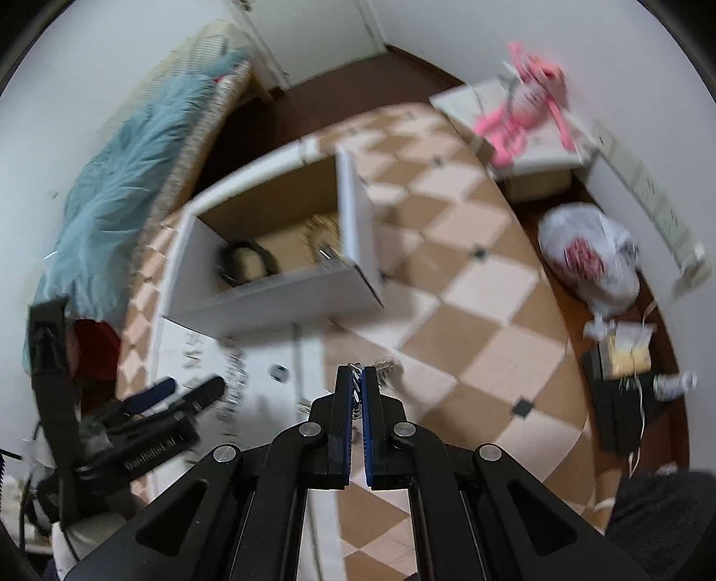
**Question:** Determine the additional camera distance of the spot at pixel x=135, y=395 over the spot at pixel x=400, y=471. In centimetres, please.
**Answer:** by 11.1 centimeters

**Question:** How far is the spot at pixel x=255, y=433 from the white plastic bag @ x=591, y=255 (centimetres)?
**Answer:** The distance is about 61.8 centimeters.

**Question:** In this picture, how far from the camera is the white plastic bag @ x=591, y=255 (centimetres)?
**Answer:** The depth is 39.1 centimeters.

**Question:** So how much further back is the spot at pixel x=557, y=333 than the spot at pixel x=401, y=448, then (centimetres)?
**Answer:** The spot at pixel x=557, y=333 is 8.5 centimeters farther back.

